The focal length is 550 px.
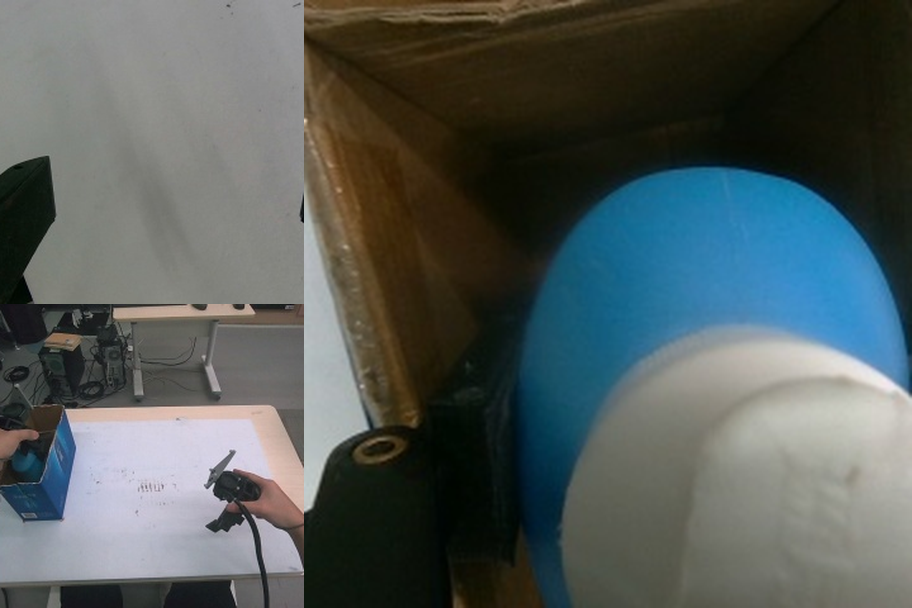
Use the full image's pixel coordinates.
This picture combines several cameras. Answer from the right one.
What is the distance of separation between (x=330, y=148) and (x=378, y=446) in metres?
0.04

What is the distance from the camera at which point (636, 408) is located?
59 mm

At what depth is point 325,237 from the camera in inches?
3.14

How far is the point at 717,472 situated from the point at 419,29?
74mm

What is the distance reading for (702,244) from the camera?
7.3 cm

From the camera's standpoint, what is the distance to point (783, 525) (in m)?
0.05

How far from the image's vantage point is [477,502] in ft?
0.24

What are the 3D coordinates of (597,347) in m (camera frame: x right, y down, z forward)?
(-0.001, 0.006, 0.073)

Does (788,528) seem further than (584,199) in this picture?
No

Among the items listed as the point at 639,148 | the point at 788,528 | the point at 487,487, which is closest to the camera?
the point at 788,528

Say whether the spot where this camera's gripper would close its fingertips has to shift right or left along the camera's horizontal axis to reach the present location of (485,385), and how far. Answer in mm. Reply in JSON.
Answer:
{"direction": "left", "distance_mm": 33}

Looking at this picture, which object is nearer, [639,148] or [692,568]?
[692,568]

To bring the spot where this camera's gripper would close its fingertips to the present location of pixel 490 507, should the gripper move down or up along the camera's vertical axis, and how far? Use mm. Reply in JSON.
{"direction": "down", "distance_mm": 19}

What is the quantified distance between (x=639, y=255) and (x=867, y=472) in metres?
0.04

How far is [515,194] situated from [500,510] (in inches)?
6.82

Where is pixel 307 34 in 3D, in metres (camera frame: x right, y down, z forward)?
(-0.041, -0.037, 0.076)

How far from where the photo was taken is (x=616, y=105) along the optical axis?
0.542 ft

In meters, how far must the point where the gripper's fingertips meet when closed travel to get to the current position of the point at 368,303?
0.06

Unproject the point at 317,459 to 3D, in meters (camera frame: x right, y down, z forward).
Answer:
(-0.133, 0.072, 0.260)

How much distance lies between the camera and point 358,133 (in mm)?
89

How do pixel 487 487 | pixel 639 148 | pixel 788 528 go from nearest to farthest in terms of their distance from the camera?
pixel 788 528
pixel 487 487
pixel 639 148

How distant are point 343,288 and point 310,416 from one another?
20.8 cm

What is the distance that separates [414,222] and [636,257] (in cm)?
5.3

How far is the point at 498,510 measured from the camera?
2.92 inches

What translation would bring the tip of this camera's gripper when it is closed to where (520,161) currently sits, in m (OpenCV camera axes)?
(-0.052, -0.067, 0.119)

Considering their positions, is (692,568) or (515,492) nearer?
(692,568)

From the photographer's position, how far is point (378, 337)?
3.32 inches
